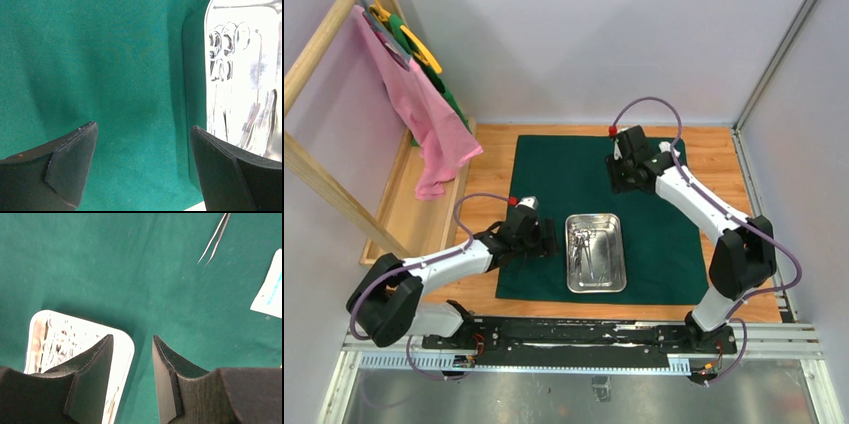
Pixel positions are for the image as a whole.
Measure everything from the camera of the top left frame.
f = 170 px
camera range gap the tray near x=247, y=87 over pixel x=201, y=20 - 0.083 m
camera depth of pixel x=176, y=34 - 0.173 m
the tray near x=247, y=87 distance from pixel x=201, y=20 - 0.130 m
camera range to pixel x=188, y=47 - 0.171 m
